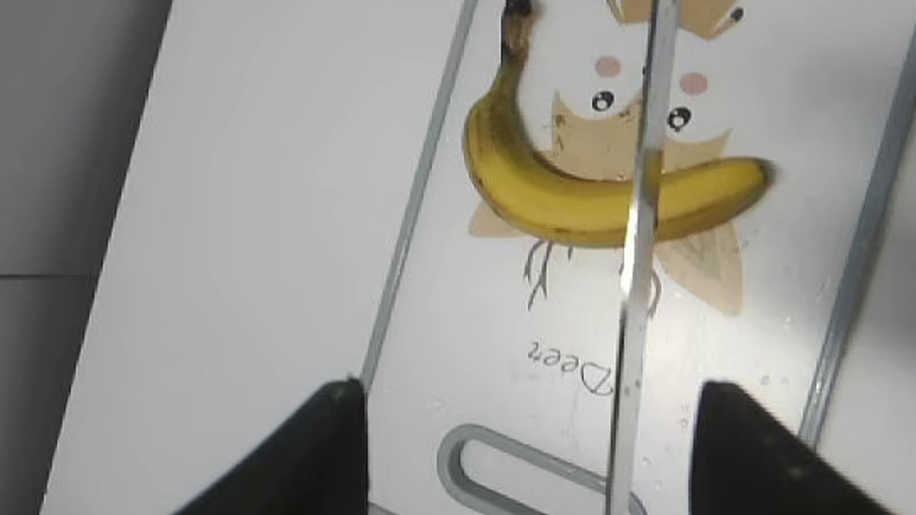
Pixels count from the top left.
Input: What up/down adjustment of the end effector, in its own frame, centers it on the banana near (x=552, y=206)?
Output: down: 5.3 cm
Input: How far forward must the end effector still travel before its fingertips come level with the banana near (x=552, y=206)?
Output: 25.8 cm
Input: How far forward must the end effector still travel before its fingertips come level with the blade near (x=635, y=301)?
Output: 25.6 cm
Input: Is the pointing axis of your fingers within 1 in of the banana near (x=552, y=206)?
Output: no
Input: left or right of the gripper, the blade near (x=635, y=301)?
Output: right
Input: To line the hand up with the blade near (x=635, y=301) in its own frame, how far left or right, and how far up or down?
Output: right: 5.6 cm / down: 10.0 cm
